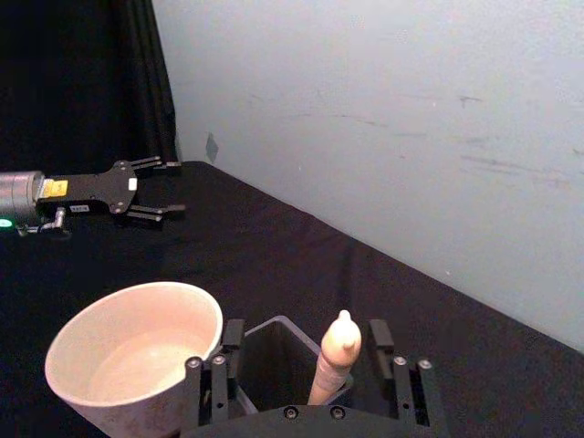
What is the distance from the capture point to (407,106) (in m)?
0.419

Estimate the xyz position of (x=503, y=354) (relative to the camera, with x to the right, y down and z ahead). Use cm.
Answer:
(20.4, 13.0, 34.1)

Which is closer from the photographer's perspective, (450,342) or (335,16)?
(450,342)

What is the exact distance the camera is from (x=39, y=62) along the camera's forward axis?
80.7 cm

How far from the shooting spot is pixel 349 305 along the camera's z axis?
16.30 inches

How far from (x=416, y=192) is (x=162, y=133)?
0.778 meters

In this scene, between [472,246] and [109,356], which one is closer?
[109,356]

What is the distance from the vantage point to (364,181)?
511 millimetres

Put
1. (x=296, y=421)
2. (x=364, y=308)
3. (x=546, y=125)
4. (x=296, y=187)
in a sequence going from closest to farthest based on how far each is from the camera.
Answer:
(x=296, y=421)
(x=546, y=125)
(x=364, y=308)
(x=296, y=187)

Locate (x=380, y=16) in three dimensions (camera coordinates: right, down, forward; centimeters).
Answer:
(10.4, -23.3, 41.1)

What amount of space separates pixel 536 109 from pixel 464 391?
0.847 feet

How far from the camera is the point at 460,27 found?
0.346 meters

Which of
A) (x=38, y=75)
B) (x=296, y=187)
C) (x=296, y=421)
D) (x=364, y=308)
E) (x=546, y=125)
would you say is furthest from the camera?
(x=38, y=75)

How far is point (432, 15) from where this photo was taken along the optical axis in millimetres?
363

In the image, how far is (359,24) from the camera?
0.436 meters

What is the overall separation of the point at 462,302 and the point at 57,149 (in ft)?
3.095

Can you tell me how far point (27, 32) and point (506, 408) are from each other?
3.474 feet

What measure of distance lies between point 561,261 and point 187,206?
1.866ft

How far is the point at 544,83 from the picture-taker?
0.307m

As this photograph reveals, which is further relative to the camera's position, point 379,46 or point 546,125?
point 379,46

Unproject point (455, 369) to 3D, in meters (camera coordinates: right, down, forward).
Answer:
(0.155, 0.140, 0.332)

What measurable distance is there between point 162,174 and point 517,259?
1.362 ft

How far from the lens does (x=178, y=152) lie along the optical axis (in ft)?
3.501
